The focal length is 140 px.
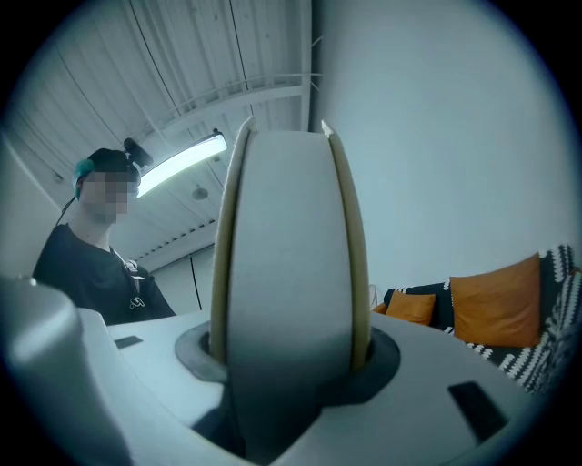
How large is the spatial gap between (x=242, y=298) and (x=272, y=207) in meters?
0.05

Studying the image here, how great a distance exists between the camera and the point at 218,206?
2.32 metres

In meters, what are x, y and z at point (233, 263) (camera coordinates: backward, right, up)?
(-0.062, -0.027, -0.014)

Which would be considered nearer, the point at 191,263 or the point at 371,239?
the point at 371,239

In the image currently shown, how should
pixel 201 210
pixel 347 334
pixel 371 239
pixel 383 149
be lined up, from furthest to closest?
1. pixel 201 210
2. pixel 371 239
3. pixel 383 149
4. pixel 347 334

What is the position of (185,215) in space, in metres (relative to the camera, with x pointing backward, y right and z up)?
(-2.118, -1.900, 0.323)

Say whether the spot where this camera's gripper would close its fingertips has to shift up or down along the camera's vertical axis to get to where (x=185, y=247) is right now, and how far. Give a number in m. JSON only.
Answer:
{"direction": "down", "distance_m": 0.241}

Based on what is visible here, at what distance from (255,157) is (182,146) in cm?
191.0

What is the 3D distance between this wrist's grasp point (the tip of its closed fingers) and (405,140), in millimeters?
1145

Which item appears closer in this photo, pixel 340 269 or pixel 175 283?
pixel 340 269

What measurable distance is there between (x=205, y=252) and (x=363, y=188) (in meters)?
2.98

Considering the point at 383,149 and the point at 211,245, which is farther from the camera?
the point at 211,245

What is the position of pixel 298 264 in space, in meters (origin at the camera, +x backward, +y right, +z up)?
(-0.065, 0.004, -0.015)

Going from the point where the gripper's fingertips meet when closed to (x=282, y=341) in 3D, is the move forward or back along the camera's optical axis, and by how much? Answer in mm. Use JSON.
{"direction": "back", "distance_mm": 54}

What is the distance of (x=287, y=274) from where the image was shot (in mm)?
63

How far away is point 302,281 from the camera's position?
62mm

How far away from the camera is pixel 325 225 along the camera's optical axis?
71 mm

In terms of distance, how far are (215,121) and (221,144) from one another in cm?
35.0

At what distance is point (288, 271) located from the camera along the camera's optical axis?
0.06m

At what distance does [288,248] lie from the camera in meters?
0.07

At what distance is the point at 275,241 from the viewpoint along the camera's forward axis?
0.07 meters

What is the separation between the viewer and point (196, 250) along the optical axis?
2585 mm

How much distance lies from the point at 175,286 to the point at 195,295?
24.67 inches

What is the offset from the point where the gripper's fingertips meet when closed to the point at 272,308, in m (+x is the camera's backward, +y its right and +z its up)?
(0.049, -0.001, 0.019)

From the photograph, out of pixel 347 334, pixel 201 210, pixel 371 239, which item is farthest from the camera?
pixel 201 210

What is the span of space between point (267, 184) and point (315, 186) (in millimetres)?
28

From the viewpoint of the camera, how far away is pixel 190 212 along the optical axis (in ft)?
6.99
